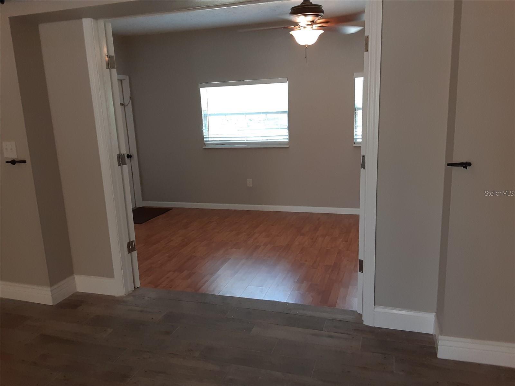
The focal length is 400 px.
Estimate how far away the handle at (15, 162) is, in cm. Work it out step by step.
Opposite edges: (5, 162), (26, 162)
Physical size ≈ 14.8 cm
Size in pixels = 26 - 5 = 21 px
Depth = focal length * physical size / size in pixels = 400 * 14.8 / 21 = 281.9 cm
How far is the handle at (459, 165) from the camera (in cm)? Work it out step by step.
Opposite edges: (446, 165), (471, 164)
Physical size ≈ 12.2 cm
Size in pixels = sqrt((471 - 446)^2 + (165 - 164)^2) = 25 px
Depth = focal length * physical size / size in pixels = 400 * 12.2 / 25 = 195.2 cm
